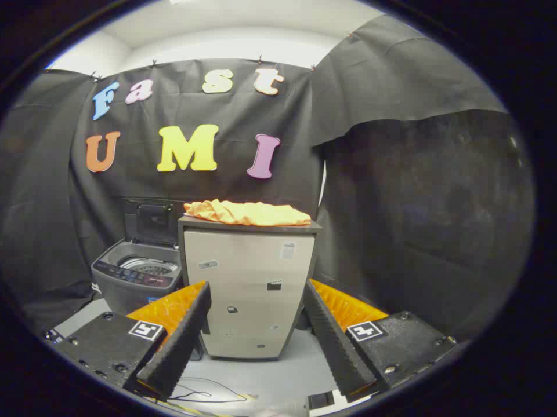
> Find the distance between the spot at <144, 216> and the camera.
roughly 70.4 cm
> From the camera, how far is the spot at <108, 191>?
roughly 84.7 cm
> Where along the depth axis is the spot at <331, 168>, counting from the camera?
roughly 97.7 cm
> For this photo, is the spot at <389, 250> or the spot at <356, 136> closer to the camera?
the spot at <389, 250>
> Determine the distance from the spot at <389, 250> to the spot at <331, 168>.
roughly 58.6 cm
> What's the depth to the spot at <289, 201>?
roughly 110.4 cm
> camera to the spot at <201, 191> distance pls
roughly 101.1 cm
> How much distance lies between the spot at <108, 191> and the spot at <144, 216>, point to point?
roughly 55.3 cm
